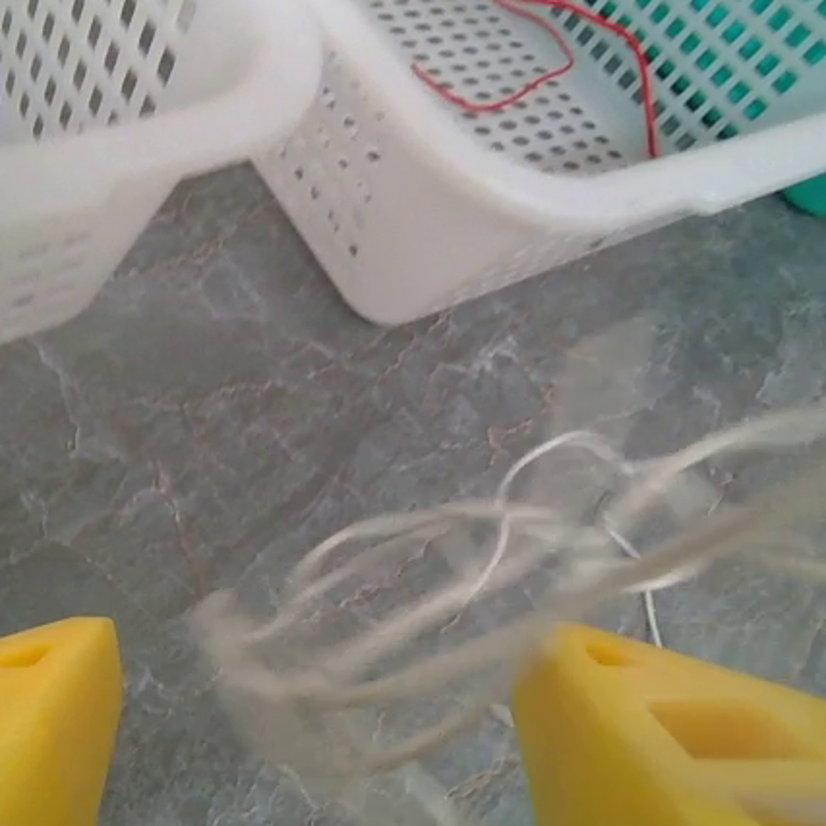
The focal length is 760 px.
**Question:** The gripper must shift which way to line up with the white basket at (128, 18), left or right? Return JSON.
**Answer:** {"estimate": "left"}

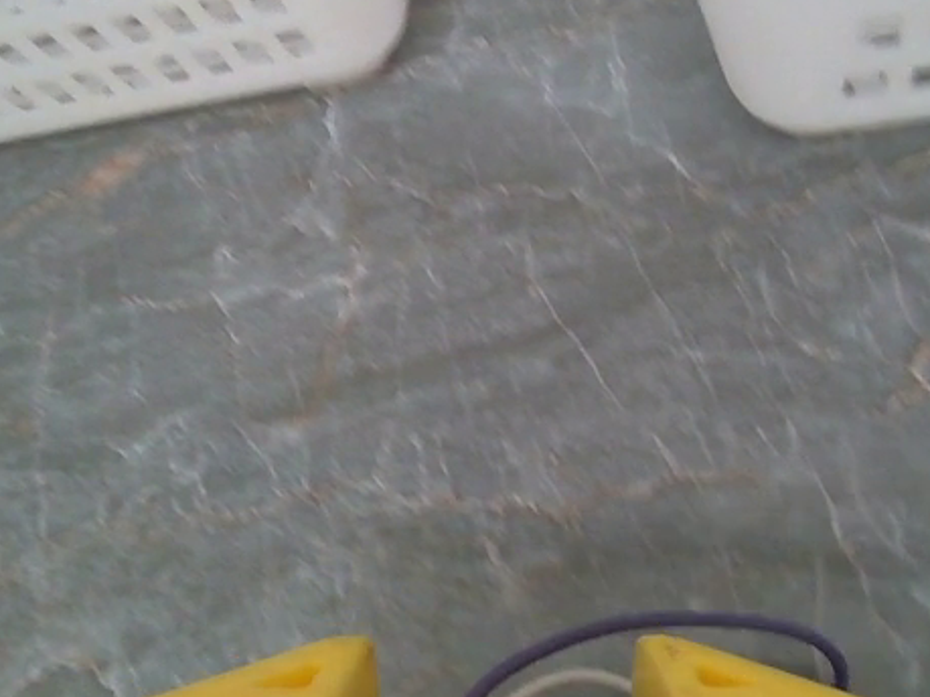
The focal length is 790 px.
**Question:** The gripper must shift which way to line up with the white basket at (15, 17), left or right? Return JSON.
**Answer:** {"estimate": "left"}

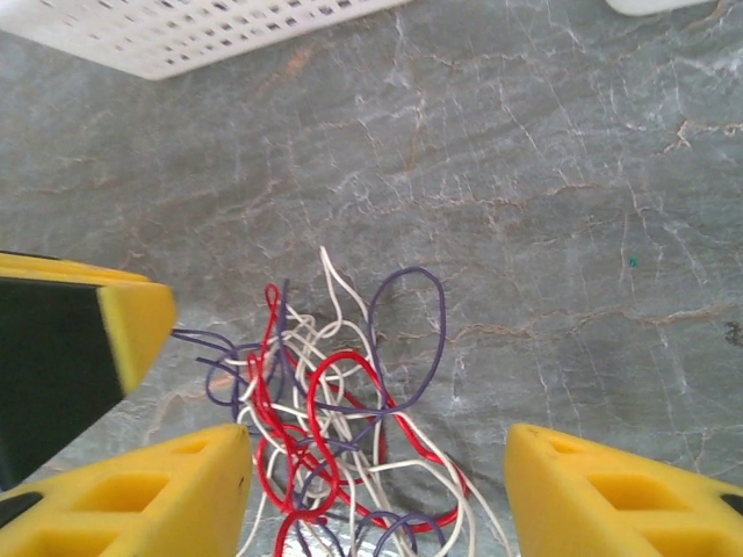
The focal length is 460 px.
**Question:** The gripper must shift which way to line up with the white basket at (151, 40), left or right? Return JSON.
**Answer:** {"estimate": "left"}

